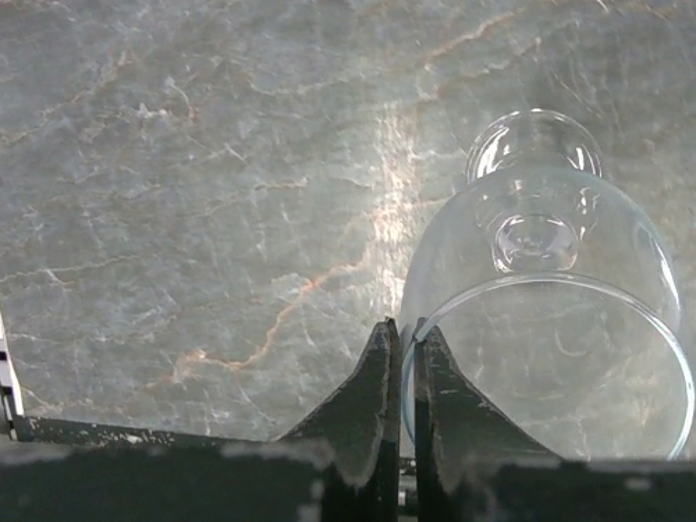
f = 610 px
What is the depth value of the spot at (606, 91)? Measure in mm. 322 mm
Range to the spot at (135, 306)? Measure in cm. 43.1 cm
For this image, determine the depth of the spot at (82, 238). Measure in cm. 42.6 cm
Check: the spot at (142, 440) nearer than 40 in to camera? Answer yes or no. yes
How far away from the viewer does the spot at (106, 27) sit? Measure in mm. 382 mm
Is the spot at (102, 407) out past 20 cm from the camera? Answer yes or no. yes
